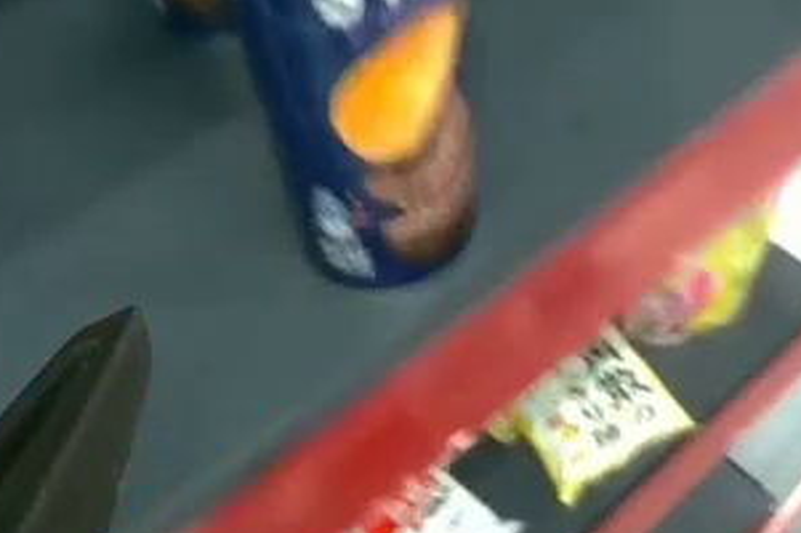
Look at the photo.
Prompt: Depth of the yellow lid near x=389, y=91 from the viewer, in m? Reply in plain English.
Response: Looking through the camera, the yellow lid near x=389, y=91 is about 0.229 m away.

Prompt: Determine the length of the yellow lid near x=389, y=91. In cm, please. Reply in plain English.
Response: The longest side of the yellow lid near x=389, y=91 is approximately 4.3 cm.

